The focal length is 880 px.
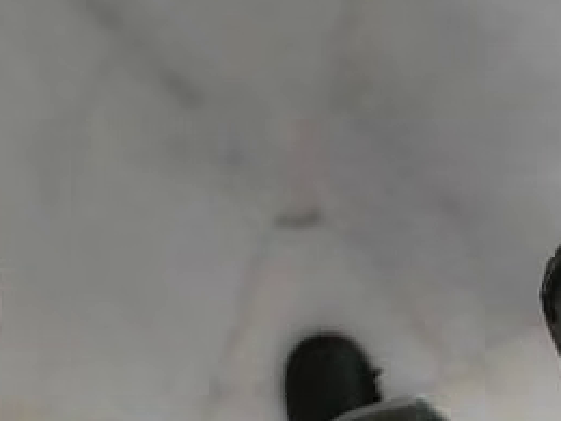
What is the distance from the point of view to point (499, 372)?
0.626m

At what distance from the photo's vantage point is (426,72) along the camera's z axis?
24.35 inches

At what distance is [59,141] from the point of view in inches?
24.49

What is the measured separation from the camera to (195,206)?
0.622m

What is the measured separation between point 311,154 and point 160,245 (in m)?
0.125

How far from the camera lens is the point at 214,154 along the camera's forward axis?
24.43 inches

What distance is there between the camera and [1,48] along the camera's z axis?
62.1cm

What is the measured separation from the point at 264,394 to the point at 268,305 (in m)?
0.064

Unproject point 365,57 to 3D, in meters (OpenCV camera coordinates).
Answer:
(0.059, -0.107, 0.618)

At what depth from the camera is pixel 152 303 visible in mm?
625

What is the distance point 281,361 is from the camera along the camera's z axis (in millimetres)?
627

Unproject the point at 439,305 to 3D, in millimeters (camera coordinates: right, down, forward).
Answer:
(111, 67, 624)

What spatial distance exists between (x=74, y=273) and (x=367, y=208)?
21.5cm

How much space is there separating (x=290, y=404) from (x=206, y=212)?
0.150m

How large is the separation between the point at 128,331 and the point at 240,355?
0.083 meters

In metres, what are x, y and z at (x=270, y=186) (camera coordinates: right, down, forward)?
(-0.007, -0.017, 0.621)

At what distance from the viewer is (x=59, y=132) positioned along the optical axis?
24.49 inches

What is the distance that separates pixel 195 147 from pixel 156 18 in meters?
0.096
